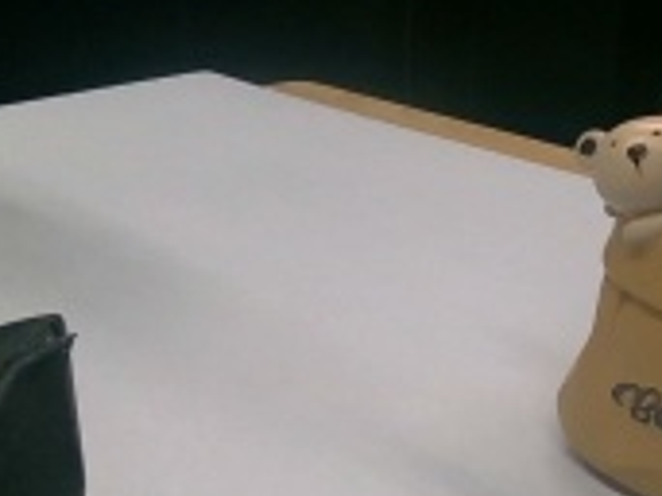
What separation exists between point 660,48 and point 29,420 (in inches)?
63.27

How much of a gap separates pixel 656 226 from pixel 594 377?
0.049 metres

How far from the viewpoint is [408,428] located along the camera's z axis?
0.865 ft

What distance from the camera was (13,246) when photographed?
15.83 inches

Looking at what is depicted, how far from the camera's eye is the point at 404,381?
288 mm

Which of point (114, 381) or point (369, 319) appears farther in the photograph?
point (369, 319)

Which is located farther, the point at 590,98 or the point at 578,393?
the point at 590,98

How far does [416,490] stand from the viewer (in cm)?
23.6

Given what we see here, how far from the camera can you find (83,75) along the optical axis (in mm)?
1323

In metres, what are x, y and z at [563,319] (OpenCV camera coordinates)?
(0.092, 0.028, 0.326)

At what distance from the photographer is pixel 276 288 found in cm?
35.8

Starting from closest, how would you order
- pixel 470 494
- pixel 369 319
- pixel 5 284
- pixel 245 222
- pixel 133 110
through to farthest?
pixel 470 494 → pixel 369 319 → pixel 5 284 → pixel 245 222 → pixel 133 110

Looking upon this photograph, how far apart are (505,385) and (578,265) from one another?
112 millimetres

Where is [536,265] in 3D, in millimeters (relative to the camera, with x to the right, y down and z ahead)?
(93, 8, 375)

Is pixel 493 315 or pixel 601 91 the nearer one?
pixel 493 315

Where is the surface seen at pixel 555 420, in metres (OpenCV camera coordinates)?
(0.072, 0.055, 0.264)

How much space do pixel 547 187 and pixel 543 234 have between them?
7.1cm

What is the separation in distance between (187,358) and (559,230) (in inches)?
8.00

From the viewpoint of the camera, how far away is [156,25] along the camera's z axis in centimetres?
137.7

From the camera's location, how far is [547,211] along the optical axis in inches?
17.18

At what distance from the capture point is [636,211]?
20.3 centimetres

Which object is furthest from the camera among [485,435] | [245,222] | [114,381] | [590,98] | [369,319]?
[590,98]

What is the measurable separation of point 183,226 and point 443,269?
0.440 feet
